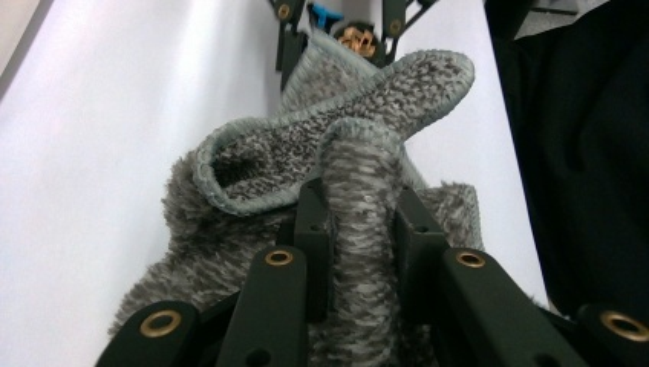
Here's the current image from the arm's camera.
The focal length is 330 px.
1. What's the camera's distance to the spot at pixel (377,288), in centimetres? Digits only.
8.1
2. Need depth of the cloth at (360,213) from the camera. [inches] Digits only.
3.5
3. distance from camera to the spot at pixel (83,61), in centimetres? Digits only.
20.7
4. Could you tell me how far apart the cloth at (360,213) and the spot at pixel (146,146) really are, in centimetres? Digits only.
15.7
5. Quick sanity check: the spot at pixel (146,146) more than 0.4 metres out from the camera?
no
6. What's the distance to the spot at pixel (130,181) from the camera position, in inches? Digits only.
7.3
